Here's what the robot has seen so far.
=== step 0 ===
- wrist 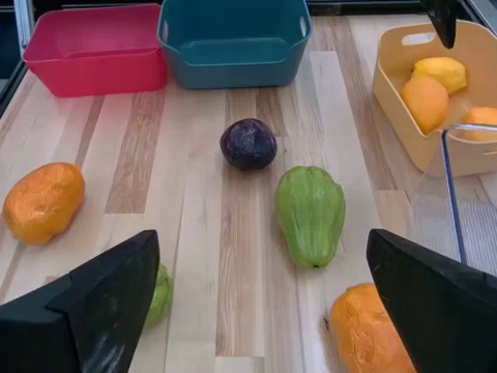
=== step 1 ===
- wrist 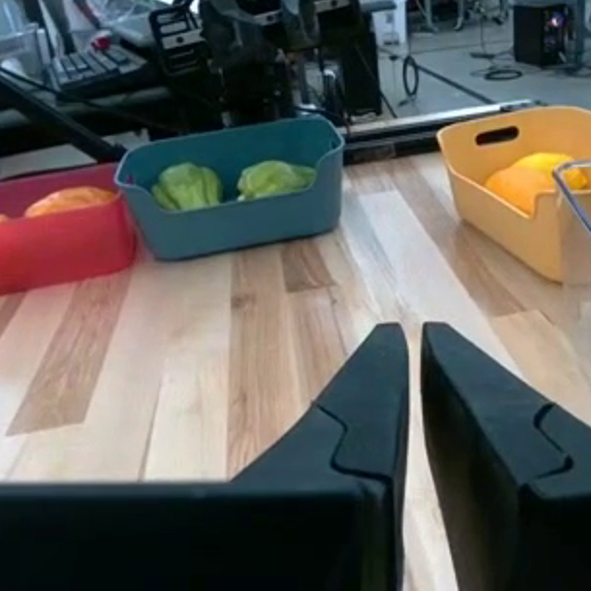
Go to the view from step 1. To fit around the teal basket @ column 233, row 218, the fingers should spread 18.5 centimeters.
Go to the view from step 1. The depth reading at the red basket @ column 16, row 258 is 53.1 centimeters.
